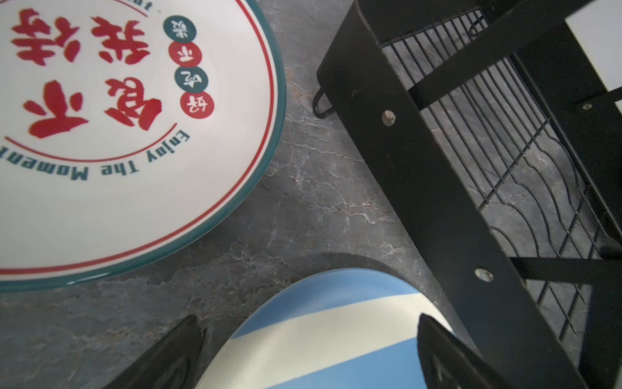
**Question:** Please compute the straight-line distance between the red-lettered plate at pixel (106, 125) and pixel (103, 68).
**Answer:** 0.032 meters

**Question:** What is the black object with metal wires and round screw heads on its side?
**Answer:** A metal rack

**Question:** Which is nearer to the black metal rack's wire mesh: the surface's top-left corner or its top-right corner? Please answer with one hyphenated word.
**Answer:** Top-right

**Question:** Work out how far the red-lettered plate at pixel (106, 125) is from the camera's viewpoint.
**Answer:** 0.120 meters

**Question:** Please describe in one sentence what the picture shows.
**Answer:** Two plates, one with red lettering and one with blue and cream stripes, lie on a dark grey surface beside a black metal rack, with dark gripper fingers visible at the bottom edge.

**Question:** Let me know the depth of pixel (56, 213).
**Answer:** 0.102 meters

